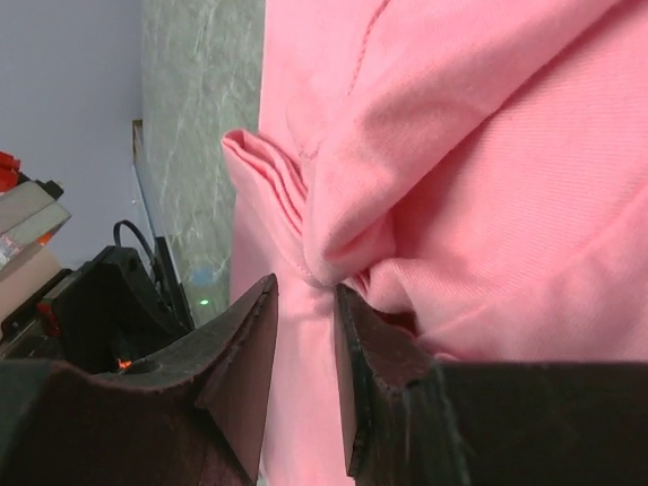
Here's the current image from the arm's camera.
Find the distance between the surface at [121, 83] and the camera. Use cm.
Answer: 55.4 centimeters
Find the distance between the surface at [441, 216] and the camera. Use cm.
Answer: 10.8 centimeters
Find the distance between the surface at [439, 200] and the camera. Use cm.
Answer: 10.7 centimeters
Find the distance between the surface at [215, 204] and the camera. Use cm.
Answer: 29.3 centimeters
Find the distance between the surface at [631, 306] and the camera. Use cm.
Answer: 7.1 centimeters
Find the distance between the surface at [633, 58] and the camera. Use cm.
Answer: 6.7 centimeters
